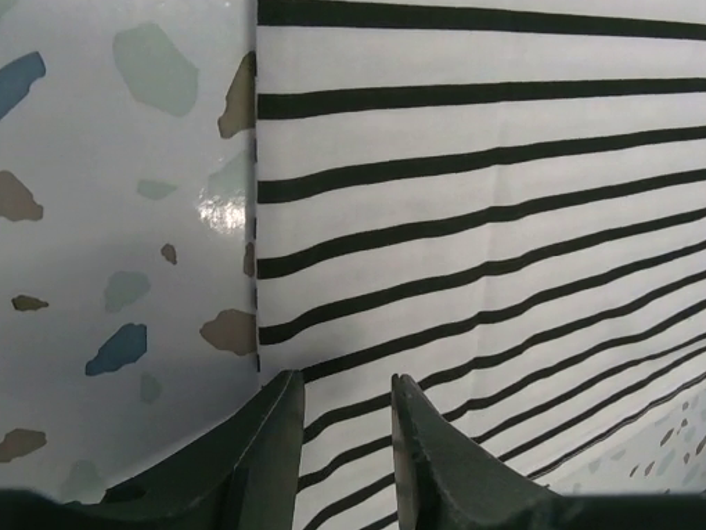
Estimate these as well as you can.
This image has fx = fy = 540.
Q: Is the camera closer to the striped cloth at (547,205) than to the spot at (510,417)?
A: Yes
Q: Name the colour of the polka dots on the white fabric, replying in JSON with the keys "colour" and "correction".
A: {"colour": null, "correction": "The white fabric has no polka dots; it has dark stripes."}
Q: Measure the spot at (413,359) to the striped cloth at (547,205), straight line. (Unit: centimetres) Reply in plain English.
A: Around 7.2 cm, point to point.
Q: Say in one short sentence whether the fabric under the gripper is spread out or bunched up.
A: The fabric is spread out mostly flat.
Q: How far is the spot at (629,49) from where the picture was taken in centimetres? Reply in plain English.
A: Maybe 18.2 cm.
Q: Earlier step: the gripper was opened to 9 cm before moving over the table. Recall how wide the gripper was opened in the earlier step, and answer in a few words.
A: 9 cm wide
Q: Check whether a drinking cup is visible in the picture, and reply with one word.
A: No
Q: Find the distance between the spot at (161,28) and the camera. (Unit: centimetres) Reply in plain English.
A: That's 10.9 cm.
